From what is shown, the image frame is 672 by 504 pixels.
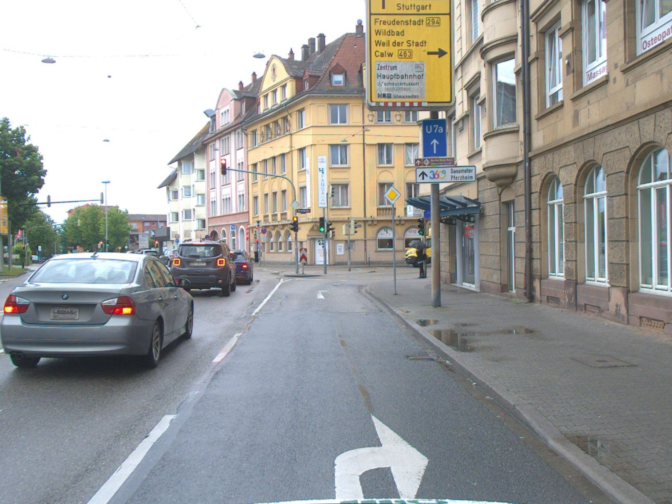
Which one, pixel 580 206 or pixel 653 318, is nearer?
pixel 653 318

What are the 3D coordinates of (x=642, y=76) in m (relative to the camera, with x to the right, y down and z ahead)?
(5.08, -2.78, 11.09)

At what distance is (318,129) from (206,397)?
51.1 meters

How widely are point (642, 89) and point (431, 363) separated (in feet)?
18.8

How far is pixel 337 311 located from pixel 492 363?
8054 mm

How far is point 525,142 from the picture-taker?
17.1m

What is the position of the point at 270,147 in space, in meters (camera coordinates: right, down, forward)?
(-6.30, -9.56, 65.32)

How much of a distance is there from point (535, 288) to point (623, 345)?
6686 mm

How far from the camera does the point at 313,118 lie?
187 ft

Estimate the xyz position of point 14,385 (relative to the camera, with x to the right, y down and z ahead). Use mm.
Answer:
(-3586, 1422, 7700)

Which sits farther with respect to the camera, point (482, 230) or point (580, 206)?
point (482, 230)

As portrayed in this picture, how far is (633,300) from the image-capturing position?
37.9 feet

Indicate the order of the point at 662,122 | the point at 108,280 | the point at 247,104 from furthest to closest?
the point at 247,104
the point at 662,122
the point at 108,280

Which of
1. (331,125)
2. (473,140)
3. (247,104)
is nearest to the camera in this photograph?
(473,140)

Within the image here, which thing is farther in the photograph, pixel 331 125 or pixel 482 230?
pixel 331 125

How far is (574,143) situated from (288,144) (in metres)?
48.7

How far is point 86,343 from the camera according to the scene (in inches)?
302

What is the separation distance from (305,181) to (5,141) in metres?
23.1

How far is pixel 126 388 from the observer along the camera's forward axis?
7826mm

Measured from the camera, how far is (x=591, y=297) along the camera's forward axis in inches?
525

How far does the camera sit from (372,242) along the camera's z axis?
188ft

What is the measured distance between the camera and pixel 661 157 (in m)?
11.2

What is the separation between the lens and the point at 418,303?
17.8 metres
